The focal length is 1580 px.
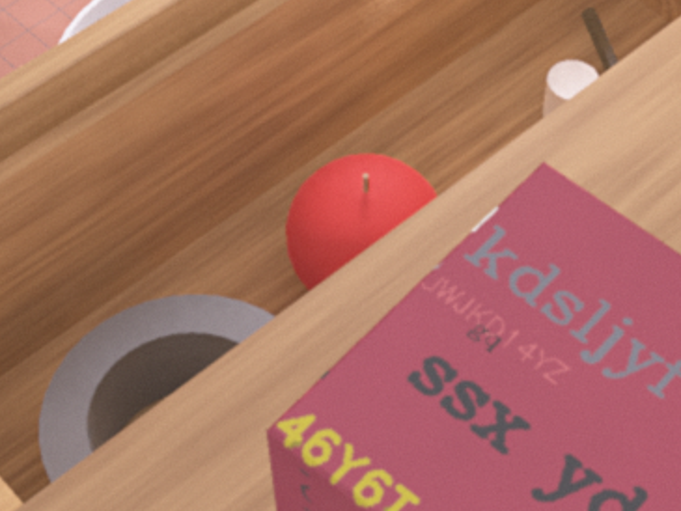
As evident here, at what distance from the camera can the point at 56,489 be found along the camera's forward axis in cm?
48.4

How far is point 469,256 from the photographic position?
27.9cm

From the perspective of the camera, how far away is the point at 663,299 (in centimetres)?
27.3

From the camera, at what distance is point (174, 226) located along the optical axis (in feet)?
2.327

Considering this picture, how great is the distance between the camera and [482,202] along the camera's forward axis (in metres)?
0.540

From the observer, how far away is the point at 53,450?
61.8 cm

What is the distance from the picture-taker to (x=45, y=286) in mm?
671

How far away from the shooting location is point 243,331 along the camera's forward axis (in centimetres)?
64.6

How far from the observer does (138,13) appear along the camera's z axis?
0.615 metres
